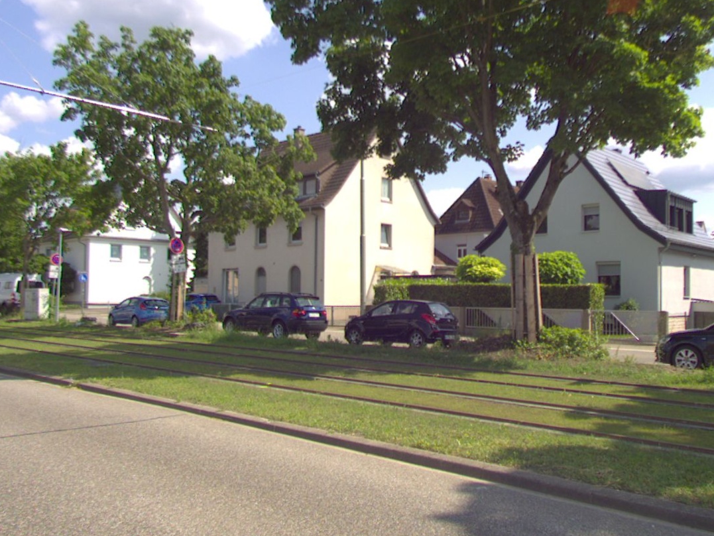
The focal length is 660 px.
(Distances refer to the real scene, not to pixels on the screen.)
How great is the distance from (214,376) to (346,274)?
26863 mm

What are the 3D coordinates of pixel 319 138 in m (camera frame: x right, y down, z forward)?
(-2.50, -8.73, 46.36)

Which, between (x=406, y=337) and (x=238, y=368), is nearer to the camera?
(x=238, y=368)

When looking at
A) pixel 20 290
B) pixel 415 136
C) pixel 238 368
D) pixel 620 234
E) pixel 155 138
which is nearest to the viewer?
pixel 238 368

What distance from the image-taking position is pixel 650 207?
3019 centimetres

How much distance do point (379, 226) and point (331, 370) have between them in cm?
2824

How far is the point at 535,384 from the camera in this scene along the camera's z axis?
11634mm

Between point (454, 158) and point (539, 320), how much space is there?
777 centimetres

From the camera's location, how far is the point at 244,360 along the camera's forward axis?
16.4m

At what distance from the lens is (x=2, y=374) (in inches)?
531

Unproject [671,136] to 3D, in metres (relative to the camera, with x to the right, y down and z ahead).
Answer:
(6.94, -2.81, 14.16)

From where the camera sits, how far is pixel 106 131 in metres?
27.2

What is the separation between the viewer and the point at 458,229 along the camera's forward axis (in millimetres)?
51662

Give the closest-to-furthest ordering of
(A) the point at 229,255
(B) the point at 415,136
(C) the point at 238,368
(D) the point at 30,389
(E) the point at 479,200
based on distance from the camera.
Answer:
(D) the point at 30,389
(C) the point at 238,368
(B) the point at 415,136
(A) the point at 229,255
(E) the point at 479,200

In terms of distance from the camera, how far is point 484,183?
5388cm

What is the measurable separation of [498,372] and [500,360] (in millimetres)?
1541

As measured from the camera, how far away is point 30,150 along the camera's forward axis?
40410mm

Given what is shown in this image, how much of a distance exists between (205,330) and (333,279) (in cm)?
1486

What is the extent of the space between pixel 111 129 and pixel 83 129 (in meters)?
1.05

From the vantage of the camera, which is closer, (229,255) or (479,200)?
(229,255)

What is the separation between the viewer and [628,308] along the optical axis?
88.0 feet

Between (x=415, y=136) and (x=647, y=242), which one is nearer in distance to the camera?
(x=415, y=136)

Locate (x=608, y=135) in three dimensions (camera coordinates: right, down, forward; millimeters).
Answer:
(6295, -3196, 16120)
